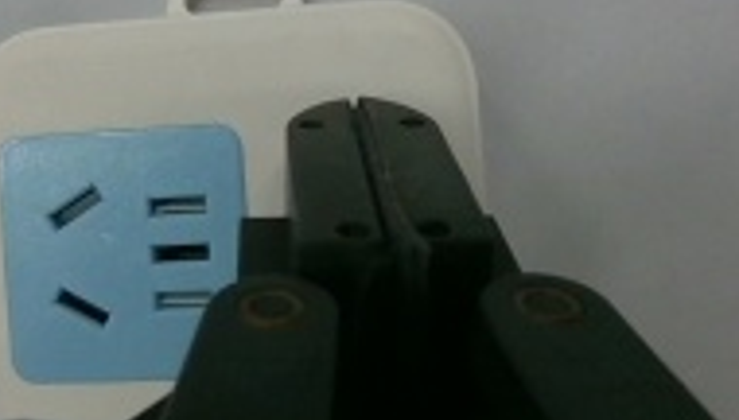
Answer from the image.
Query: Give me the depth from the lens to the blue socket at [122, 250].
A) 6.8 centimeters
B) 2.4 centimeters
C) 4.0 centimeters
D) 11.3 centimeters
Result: D
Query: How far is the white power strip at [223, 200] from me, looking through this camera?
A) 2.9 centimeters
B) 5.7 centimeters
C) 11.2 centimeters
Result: C
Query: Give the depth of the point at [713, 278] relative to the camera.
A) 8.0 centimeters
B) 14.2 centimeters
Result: B
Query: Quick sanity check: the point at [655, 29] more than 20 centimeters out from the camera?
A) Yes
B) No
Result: B
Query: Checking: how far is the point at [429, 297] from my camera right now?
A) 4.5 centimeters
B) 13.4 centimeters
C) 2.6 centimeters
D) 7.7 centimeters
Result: D
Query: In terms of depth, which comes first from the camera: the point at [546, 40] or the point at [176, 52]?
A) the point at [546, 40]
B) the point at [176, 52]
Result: B
